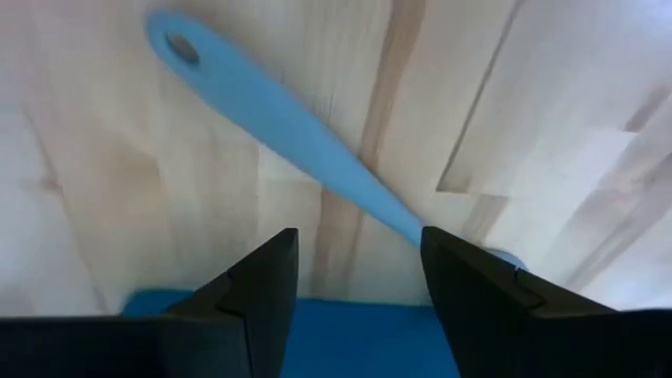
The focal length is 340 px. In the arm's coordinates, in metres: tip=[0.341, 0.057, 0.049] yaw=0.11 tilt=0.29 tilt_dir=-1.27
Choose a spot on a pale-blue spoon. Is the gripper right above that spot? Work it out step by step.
Pale-blue spoon: pixel (284, 117)
Going straight down, the gripper lands at: (351, 154)
Error right in the picture ≈ -0.028 m
Error up in the picture ≈ 0.019 m
Picture right, in the arm's axes = (cos(yaw), sin(yaw)) = (cos(0.11), sin(0.11)) = (0.994, 0.110)
Picture up, in the arm's axes = (-sin(yaw), cos(yaw)) = (-0.110, 0.994)
Move = error right · picture right + error up · picture up = -0.028 · (0.994, 0.110) + 0.019 · (-0.110, 0.994) = (-0.030, 0.016) m
Target = tip + move = (0.341, 0.057) + (-0.030, 0.016) = (0.311, 0.073) m
Length of the move = √((-0.030)² + 0.016²) = 0.034 m
Lined up (within 0.02 m)? 0.034 ≥ 0.02, so no
